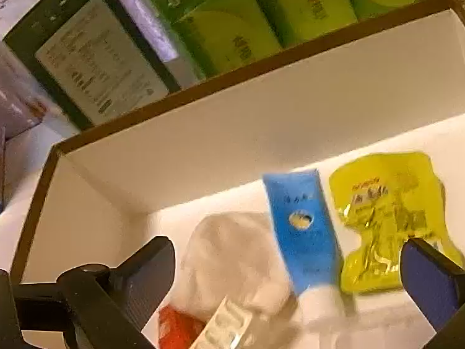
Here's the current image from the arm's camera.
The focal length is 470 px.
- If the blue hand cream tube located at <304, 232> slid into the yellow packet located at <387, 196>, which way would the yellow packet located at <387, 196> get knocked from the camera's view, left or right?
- right
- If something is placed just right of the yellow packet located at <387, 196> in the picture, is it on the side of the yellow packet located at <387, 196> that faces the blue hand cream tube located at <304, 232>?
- no
